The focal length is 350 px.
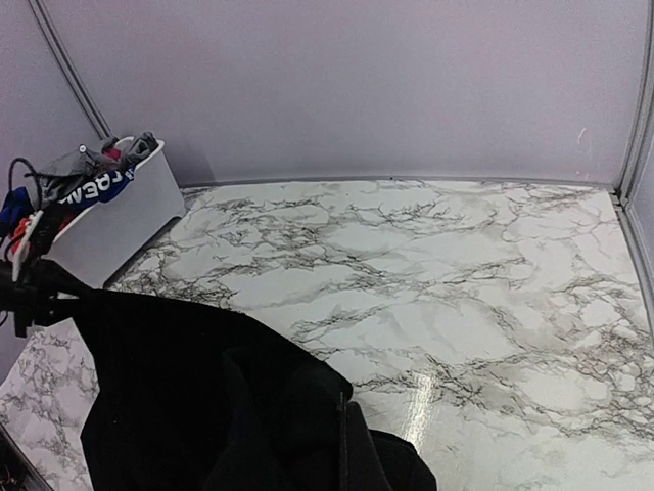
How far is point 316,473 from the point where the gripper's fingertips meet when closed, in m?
0.031

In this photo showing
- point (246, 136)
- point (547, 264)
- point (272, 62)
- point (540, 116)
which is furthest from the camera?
point (246, 136)

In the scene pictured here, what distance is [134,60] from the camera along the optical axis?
2.080 feet

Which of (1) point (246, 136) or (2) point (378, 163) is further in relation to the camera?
(1) point (246, 136)

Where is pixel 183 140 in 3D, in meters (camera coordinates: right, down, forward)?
(-0.320, -0.241, 0.770)

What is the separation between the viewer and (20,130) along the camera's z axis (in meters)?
0.607

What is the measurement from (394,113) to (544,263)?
0.341 meters

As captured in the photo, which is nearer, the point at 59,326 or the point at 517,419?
the point at 517,419

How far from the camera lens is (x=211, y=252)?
0.626 meters

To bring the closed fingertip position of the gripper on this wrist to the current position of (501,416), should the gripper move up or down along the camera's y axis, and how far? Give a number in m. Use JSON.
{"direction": "down", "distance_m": 0.131}

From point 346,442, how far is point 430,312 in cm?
37.7

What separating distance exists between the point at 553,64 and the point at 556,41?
38 mm

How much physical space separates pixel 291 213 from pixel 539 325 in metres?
0.449

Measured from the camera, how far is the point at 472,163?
0.581m

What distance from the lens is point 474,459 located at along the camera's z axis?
0.282m

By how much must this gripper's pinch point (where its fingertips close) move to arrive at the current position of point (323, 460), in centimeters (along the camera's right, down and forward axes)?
(0.0, -0.4, -2.7)

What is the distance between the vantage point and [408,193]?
59.5 cm

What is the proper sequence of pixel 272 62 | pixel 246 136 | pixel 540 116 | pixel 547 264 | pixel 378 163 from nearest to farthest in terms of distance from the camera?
pixel 547 264, pixel 540 116, pixel 272 62, pixel 378 163, pixel 246 136

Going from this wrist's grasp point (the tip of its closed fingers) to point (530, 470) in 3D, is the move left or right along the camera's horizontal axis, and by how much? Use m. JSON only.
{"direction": "right", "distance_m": 0.209}

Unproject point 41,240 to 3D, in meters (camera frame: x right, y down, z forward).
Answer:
(-0.291, -0.002, 0.291)

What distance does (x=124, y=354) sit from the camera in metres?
0.313

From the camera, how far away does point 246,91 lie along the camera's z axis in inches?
24.56

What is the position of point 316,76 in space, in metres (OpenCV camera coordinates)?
(-0.004, -0.285, 0.560)

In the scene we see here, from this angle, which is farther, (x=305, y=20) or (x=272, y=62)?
(x=272, y=62)

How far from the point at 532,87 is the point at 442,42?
6.20 inches

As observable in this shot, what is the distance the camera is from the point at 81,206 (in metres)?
0.533

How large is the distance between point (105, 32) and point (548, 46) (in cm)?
86.0
